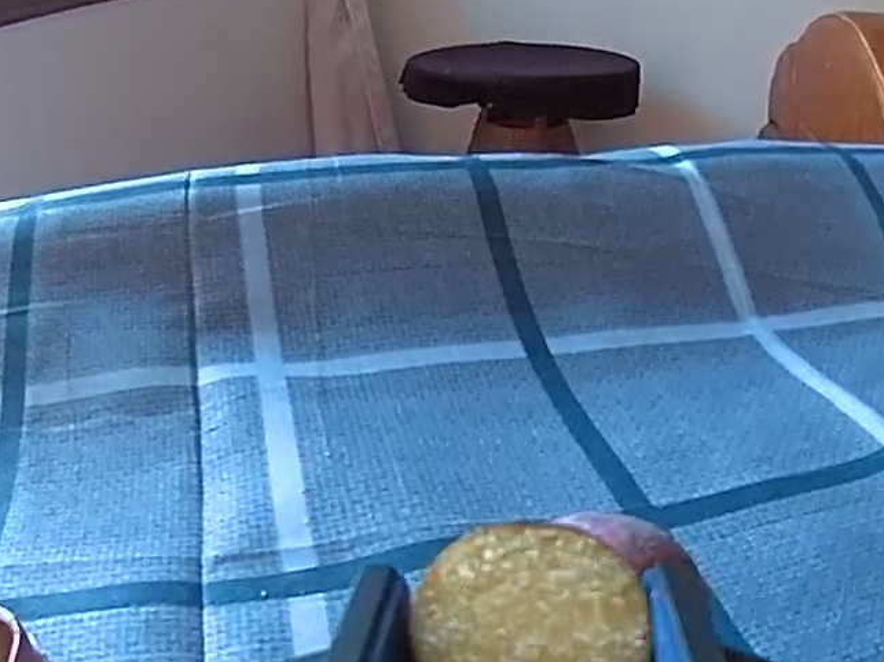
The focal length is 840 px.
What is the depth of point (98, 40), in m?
1.387
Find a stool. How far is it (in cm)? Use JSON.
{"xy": [528, 89], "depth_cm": 190.5}
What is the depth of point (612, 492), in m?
0.266
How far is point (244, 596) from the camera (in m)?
0.221
